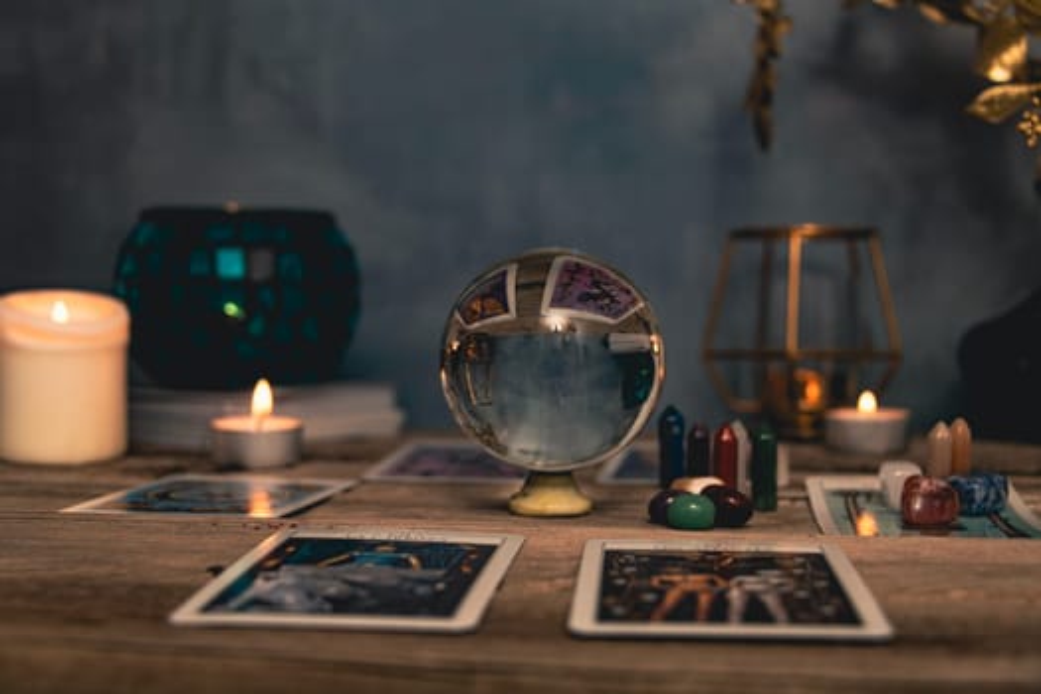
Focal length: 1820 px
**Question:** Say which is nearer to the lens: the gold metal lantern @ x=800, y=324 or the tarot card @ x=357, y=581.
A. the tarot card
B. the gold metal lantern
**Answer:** A.

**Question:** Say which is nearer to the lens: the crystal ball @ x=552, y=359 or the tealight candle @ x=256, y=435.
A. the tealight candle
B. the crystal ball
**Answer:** B.

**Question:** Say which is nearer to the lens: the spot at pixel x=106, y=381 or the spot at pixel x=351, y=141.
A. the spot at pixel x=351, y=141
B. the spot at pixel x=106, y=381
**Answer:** B.

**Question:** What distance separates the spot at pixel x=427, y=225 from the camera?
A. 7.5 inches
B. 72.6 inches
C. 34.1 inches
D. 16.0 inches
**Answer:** C.

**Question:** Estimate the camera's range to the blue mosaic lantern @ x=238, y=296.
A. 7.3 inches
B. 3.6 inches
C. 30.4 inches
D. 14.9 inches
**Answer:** C.

